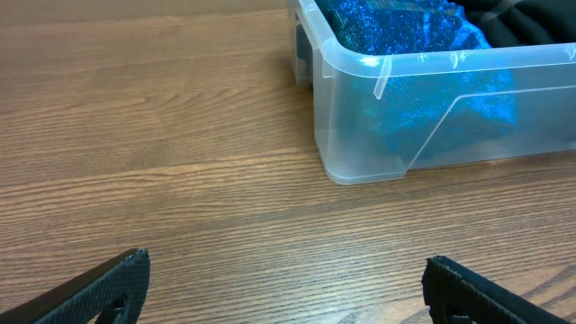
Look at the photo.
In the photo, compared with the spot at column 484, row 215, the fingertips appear lower.
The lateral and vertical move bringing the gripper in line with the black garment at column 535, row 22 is 22.8 cm right and 7.2 cm up.
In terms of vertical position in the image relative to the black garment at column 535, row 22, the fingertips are further down.
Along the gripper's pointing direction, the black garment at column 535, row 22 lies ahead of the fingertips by 22.9 cm.
